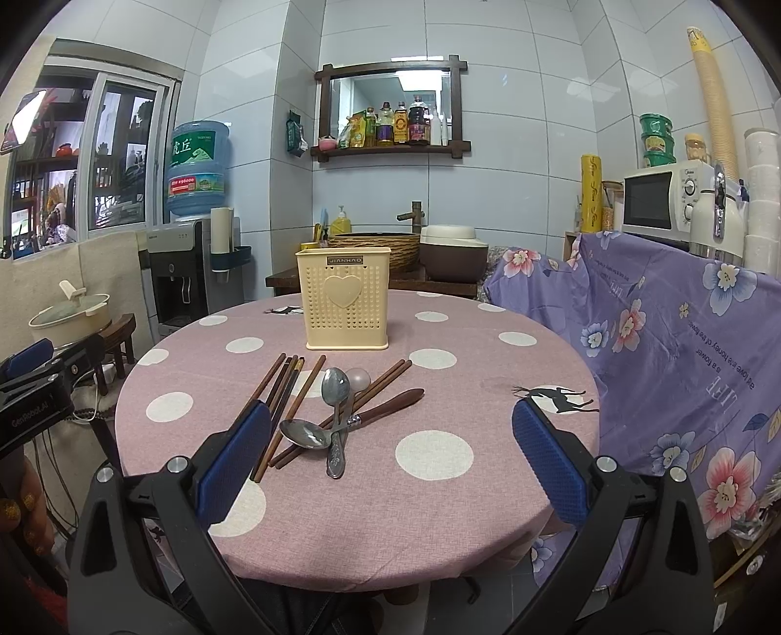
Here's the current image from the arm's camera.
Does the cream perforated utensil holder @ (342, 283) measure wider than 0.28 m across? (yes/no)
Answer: no
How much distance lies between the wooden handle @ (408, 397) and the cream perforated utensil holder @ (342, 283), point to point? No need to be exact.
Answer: 0.20 m
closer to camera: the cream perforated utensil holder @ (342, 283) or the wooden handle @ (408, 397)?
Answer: the wooden handle
